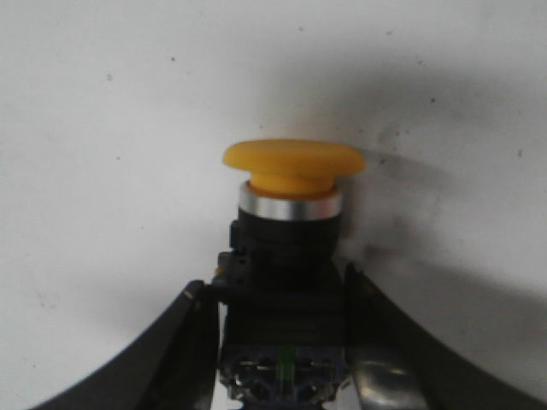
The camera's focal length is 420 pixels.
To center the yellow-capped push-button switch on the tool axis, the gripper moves 0.1 centimeters right and 4.1 centimeters up.
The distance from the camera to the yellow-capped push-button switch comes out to 10.1 centimeters.
